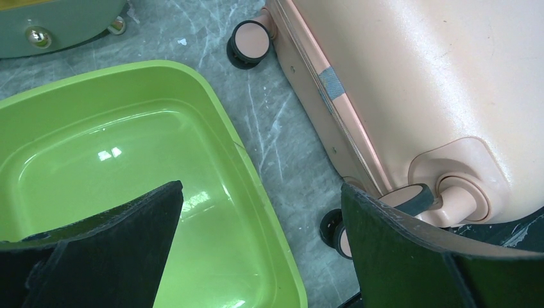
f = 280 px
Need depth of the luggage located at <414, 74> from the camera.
It's 0.222 meters away.
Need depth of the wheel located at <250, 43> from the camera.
It's 0.369 meters away.
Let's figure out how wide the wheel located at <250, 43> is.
Around 0.052 meters, I'd say.
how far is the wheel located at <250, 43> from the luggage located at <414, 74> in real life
Just about 0.222 meters.
